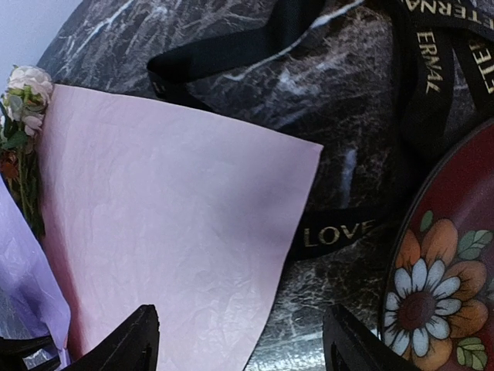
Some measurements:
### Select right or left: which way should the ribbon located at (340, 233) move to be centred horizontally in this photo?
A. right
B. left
B.

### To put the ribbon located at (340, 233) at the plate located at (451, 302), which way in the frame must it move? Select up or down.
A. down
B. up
A.

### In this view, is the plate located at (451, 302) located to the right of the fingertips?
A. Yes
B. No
A.

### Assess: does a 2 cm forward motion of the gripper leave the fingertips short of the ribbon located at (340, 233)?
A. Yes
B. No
A.

